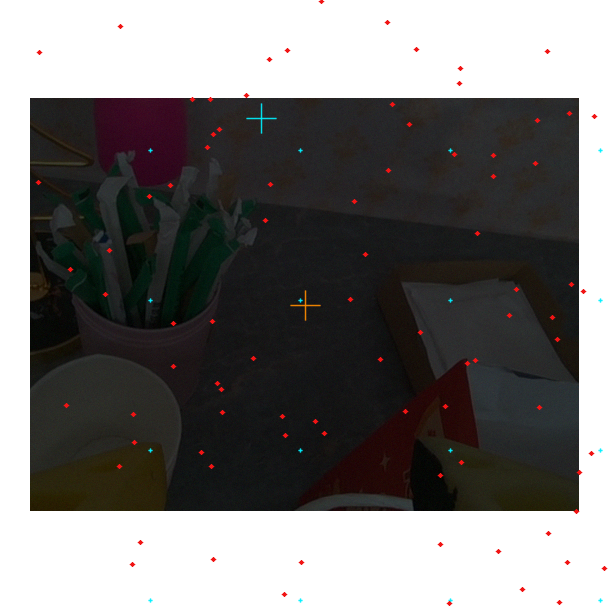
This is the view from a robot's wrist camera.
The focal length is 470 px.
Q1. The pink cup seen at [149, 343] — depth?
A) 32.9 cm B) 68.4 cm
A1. A) 32.9 cm

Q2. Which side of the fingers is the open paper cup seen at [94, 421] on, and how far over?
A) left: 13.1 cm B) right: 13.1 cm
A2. A) left: 13.1 cm

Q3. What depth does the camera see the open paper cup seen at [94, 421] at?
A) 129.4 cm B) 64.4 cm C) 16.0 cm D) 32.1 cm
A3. D) 32.1 cm

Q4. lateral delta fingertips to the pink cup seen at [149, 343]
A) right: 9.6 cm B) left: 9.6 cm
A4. B) left: 9.6 cm

